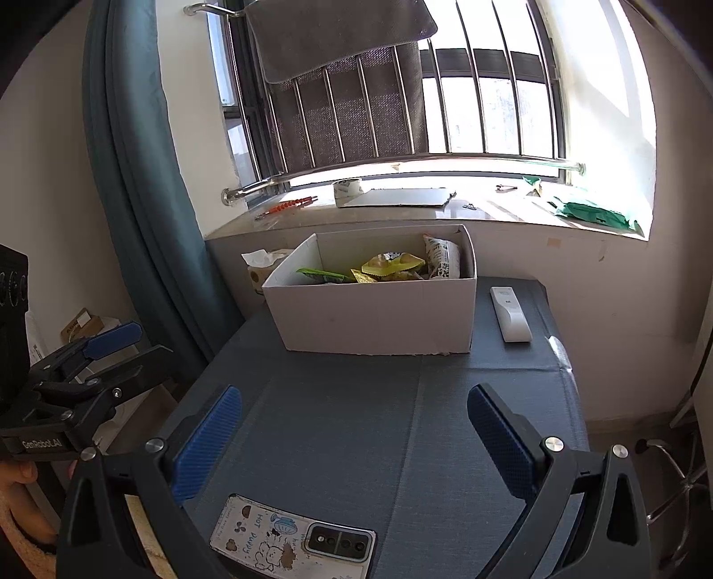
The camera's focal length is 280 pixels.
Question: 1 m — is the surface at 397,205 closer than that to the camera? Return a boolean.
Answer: true

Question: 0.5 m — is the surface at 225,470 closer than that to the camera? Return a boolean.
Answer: true

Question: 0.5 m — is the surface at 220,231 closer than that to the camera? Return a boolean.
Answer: false

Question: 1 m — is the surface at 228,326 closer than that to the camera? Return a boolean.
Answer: true

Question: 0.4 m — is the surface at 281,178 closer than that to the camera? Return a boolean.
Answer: false

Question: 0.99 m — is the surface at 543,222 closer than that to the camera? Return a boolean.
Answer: true

